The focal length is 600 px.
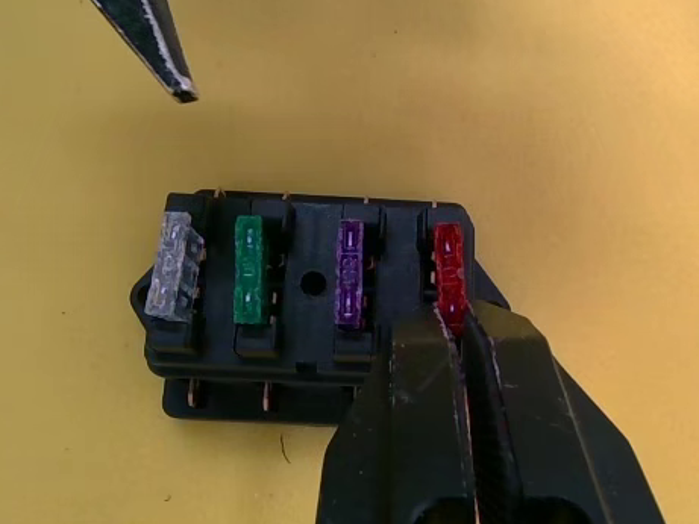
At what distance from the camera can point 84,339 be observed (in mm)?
139

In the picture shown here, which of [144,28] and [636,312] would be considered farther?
[636,312]

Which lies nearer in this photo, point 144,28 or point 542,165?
point 144,28

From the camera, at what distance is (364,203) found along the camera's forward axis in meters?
0.129

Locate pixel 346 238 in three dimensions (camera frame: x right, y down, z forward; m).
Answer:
(0.000, -0.005, 0.123)

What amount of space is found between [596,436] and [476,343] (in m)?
0.021

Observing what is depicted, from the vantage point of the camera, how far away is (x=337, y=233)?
12.6cm

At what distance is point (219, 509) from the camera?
126mm

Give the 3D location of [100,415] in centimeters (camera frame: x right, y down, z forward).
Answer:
(-5.5, 3.4, 13.4)

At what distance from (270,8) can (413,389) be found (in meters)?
0.130

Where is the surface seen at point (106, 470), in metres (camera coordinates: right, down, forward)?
(-0.052, 0.045, 0.130)

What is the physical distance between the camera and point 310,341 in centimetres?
12.0

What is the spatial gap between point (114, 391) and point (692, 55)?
168 millimetres

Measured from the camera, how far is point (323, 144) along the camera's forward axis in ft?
0.495

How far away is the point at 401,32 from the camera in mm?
159

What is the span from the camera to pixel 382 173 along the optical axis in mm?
147

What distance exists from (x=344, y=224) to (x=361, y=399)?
0.186 ft

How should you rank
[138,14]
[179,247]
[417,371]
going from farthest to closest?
[179,247] → [138,14] → [417,371]

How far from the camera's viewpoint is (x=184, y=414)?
0.426 feet

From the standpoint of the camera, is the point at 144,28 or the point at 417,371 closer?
the point at 417,371

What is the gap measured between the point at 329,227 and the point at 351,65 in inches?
2.10

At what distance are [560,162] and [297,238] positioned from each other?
6.9 cm

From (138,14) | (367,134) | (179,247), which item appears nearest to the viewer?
(138,14)
